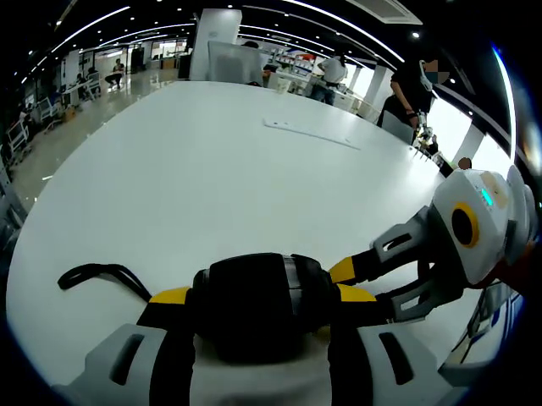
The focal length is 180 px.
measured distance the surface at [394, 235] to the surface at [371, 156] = 18.2 inches.
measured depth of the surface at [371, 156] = 19.1 inches.
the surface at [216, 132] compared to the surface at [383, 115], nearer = The surface at [216, 132].
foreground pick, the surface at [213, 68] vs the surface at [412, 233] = The surface at [412, 233].
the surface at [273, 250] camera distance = 7.4 inches.
